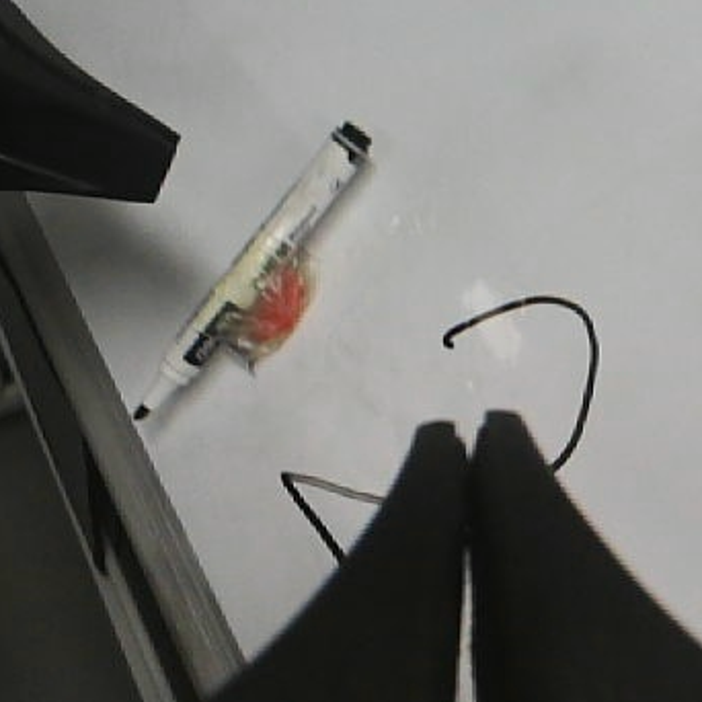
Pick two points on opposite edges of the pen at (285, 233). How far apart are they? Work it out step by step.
Physical size ≈ 13.7 cm
Opposite edges: (140, 420), (365, 132)
Size in the image = √((365 - 140)² + (420 - 132)²) = 365 px
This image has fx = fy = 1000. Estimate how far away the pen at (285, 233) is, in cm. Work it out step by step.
Depth = focal length · physical size / size in the image = 1000 · 13.7 / 365 = 37.5 cm
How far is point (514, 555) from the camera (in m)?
0.083
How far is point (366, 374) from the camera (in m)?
0.365
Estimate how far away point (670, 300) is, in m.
0.325
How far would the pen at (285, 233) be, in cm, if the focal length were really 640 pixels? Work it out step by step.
Depth = focal length · physical size / size in the image = 640 · 13.7 / 365 = 24.0 cm
